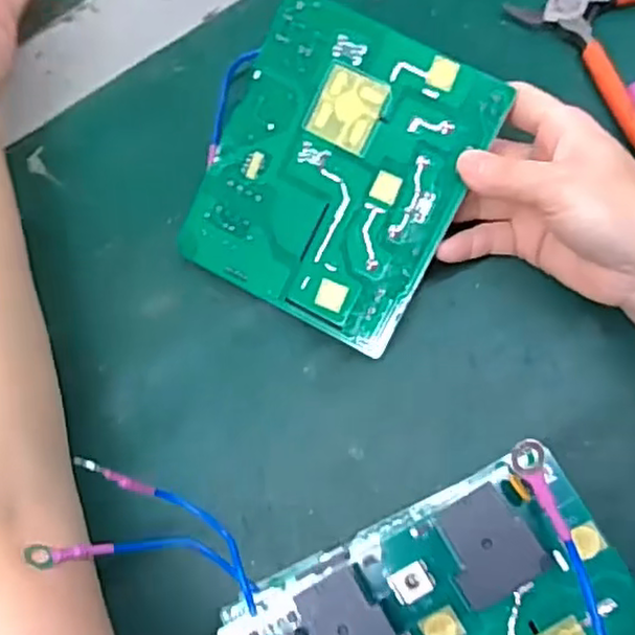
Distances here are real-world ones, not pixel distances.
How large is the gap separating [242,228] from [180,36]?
0.120 metres

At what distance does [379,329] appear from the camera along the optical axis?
326mm

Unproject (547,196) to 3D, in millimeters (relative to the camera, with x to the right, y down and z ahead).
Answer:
(94, -48, 290)

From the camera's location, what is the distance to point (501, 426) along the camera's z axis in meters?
0.327

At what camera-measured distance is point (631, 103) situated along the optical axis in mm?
350

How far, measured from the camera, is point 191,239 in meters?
0.349

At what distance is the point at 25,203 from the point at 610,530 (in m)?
0.337

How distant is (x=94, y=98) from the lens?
389mm

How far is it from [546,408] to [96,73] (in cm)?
28.9

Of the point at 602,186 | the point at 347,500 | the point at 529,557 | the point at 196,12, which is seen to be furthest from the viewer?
the point at 196,12

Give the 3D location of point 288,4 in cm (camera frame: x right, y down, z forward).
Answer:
(-1.2, -13.9, 34.2)

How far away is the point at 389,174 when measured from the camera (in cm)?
32.8

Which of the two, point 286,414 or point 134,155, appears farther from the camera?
point 134,155

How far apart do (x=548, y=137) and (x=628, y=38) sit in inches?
3.76

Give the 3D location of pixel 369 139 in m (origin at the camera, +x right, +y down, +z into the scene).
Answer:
(0.025, -0.078, 0.331)

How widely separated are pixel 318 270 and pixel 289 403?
0.066 metres

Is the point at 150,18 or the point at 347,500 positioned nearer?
the point at 347,500

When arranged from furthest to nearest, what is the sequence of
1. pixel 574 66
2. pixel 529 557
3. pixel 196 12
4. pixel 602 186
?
pixel 196 12
pixel 574 66
pixel 602 186
pixel 529 557

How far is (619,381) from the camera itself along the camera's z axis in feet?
1.058

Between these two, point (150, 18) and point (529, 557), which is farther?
point (150, 18)

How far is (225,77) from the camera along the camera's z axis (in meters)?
0.380

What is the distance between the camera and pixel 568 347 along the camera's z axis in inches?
12.99
